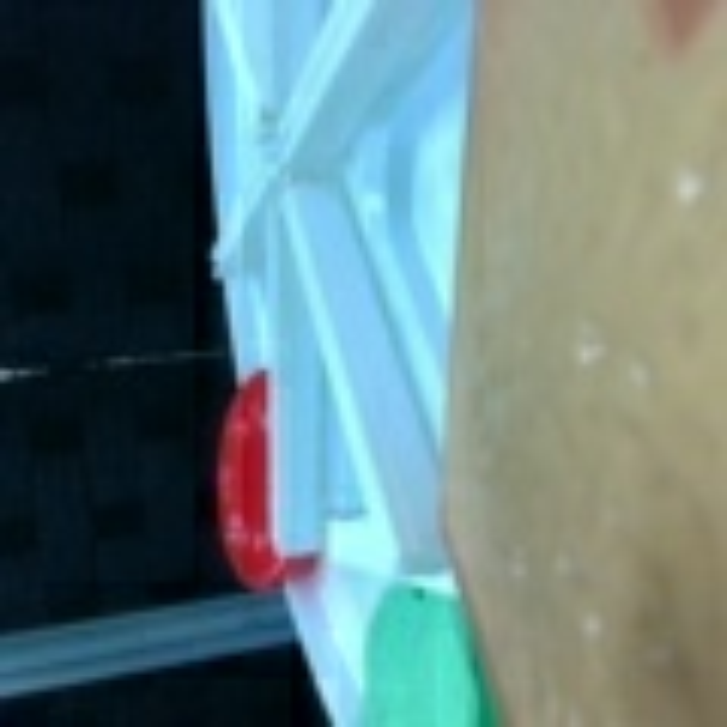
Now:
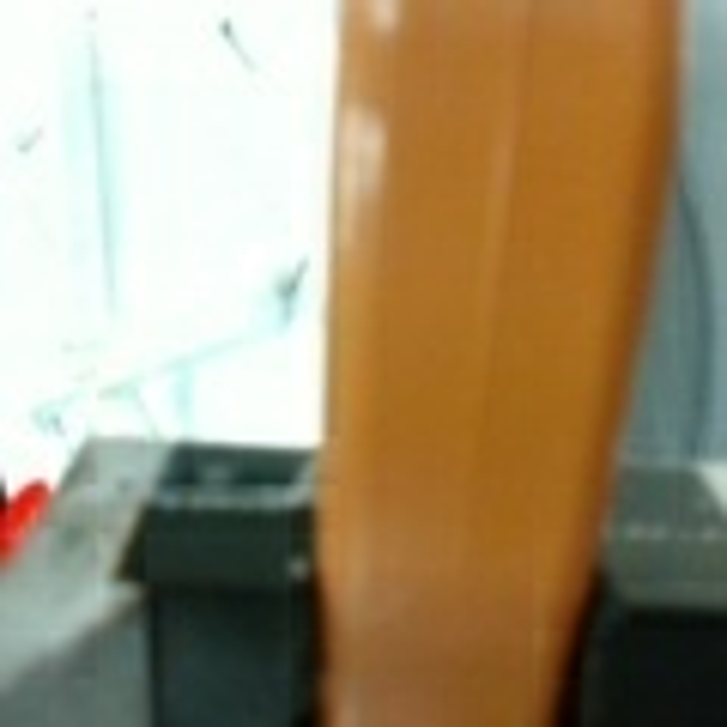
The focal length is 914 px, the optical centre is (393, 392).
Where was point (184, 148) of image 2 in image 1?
out of view
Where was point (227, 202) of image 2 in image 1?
out of view
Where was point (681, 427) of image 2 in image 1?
out of view
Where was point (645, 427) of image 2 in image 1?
out of view
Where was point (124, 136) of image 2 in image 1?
out of view
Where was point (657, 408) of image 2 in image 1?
out of view
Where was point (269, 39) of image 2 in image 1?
out of view
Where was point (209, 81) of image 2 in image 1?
out of view
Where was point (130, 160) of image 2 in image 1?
out of view
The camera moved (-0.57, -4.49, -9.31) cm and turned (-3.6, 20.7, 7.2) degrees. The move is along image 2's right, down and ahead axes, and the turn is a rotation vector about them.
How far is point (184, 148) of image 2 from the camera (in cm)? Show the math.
Same point in image 1: out of view, so can't triangulate
Estimated depth ≈ 21.0 cm
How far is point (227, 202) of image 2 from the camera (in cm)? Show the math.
Same point in image 1: out of view, so can't triangulate
Estimated depth ≈ 20.0 cm
